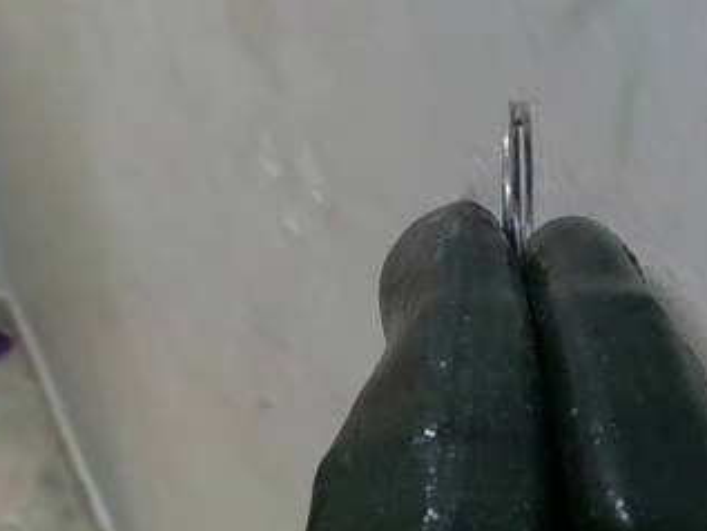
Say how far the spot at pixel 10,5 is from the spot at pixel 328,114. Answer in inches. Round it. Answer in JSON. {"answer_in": 29}
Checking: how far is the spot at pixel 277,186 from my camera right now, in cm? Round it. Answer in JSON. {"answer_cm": 40}
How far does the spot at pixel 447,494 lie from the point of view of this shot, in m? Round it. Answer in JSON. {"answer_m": 0.06}
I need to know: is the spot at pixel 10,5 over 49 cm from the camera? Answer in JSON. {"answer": true}
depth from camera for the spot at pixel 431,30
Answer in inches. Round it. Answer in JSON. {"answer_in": 10}
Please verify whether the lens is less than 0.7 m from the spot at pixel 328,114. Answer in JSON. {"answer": true}
